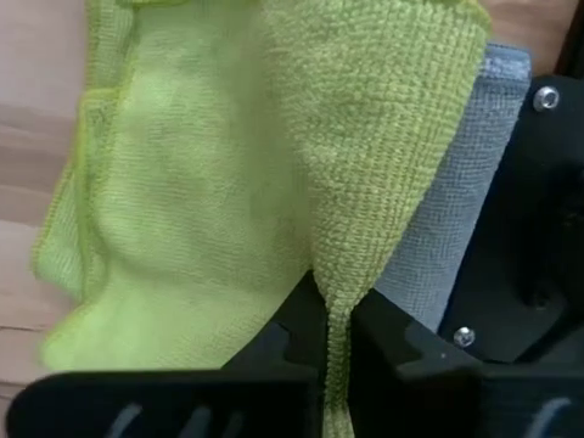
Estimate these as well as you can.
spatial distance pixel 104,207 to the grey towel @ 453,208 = 13.5 centimetres.
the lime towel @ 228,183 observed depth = 15.1 centimetres.
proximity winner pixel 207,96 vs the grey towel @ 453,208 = The grey towel @ 453,208.
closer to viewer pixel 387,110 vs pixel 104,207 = Pixel 387,110.
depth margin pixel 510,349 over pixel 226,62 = 3.4 centimetres.
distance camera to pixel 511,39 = 16.8 centimetres.
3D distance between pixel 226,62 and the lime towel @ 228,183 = 4.5 centimetres.
